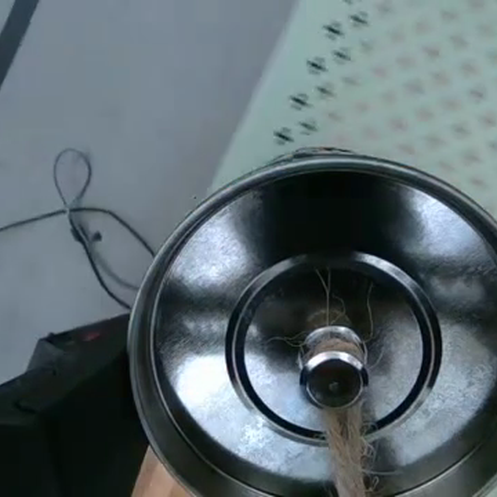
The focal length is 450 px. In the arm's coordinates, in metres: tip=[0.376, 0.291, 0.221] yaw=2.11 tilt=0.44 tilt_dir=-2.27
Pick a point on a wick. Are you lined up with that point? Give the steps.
Wick: pixel (347, 445)
Where the gripper would land: (329, 330)
Offset right in the image ≈ 0.005 m
Offset up in the image ≈ -0.021 m
Image right, in the arm's axes = (cos(yaw), sin(yaw)) = (cos(2.11), sin(2.11)) = (-0.513, 0.858)
Image up, in the arm's axes = (-sin(yaw), cos(yaw)) = (-0.858, -0.513)
Move = offset right × image right + offset up × image up = 0.005 × (-0.513, 0.858) + (-0.021) × (-0.858, -0.513) = (0.015, 0.015) m
Target = tip + move = (0.376, 0.291) + (0.015, 0.015) = (0.391, 0.306) m
Length of the move = √(0.015² + 0.015²) = 0.021 m
Lined up (within 0.02 m)? 0.021 ≥ 0.02, so no
